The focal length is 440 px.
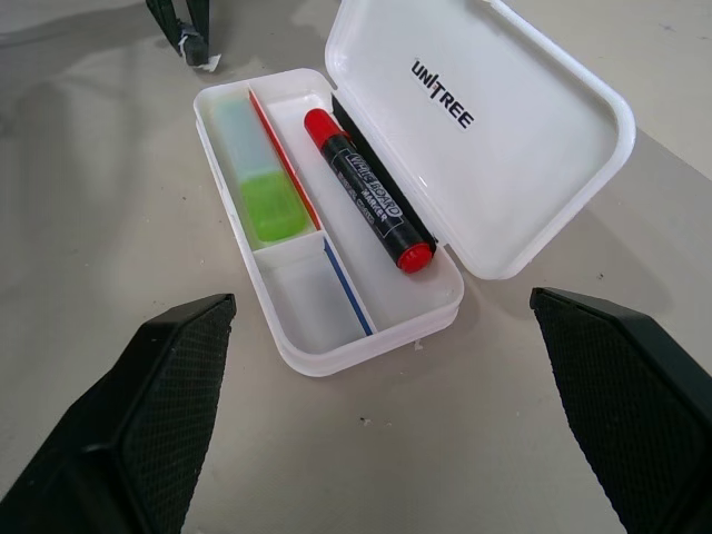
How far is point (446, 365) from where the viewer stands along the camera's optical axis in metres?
0.186

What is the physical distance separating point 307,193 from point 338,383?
0.108 metres

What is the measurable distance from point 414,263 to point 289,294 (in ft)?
0.196

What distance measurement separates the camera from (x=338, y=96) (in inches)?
10.62

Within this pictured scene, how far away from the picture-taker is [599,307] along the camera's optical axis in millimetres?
80

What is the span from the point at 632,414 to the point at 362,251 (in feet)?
0.516

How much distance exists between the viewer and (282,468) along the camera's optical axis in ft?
0.531

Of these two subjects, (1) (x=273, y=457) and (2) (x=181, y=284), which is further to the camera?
(2) (x=181, y=284)

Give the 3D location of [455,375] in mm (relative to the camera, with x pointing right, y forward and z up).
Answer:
(45, 183, -46)

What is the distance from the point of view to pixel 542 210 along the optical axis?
16.2 centimetres

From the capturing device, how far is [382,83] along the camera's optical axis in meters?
0.246

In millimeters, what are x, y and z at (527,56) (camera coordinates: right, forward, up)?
(70, 170, 83)

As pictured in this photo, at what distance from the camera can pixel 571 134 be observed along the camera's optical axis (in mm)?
154

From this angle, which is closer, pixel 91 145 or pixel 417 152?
pixel 417 152

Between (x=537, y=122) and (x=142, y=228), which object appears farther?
(x=142, y=228)

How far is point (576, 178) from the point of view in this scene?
0.495 feet

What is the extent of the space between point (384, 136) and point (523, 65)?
89mm
